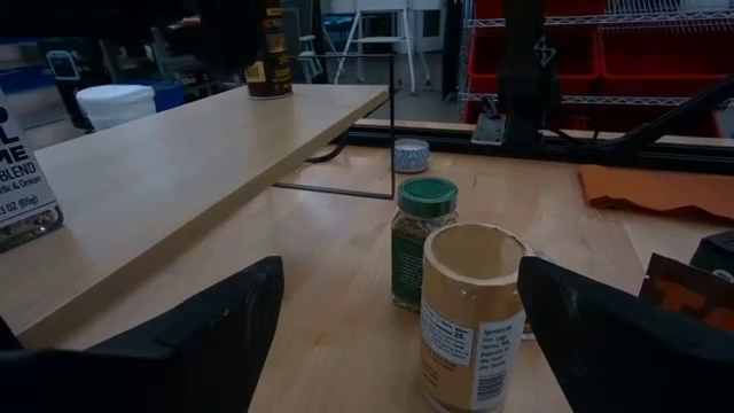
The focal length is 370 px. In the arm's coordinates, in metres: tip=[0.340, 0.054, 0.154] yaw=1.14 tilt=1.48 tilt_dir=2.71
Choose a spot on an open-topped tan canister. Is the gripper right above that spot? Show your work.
Open-topped tan canister: pixel (475, 316)
Going straight down, the gripper lands: below the picture
Gap right in the picture ~ 0.043 m
Gap up in the picture ~ 0.056 m
Picture right, in the arm's axes = (cos(yaw), sin(yaw)) = (cos(1.14), sin(1.14)) = (0.418, 0.909)
Picture up, in the arm's axes = (-sin(yaw), cos(yaw)) = (-0.909, 0.418)
Move = gap right * picture right + gap up * picture up = 0.043 * (0.418, 0.909) + 0.056 * (-0.909, 0.418) = (-0.033, 0.062) m
New position = tip + move = (0.340, 0.054) + (-0.033, 0.062) = (0.307, 0.116) m
Length of the move = sqrt((-0.033)**2 + 0.062**2) = 0.070 m
Lined up (within 0.02 m)? 0.070 >= 0.02, so no
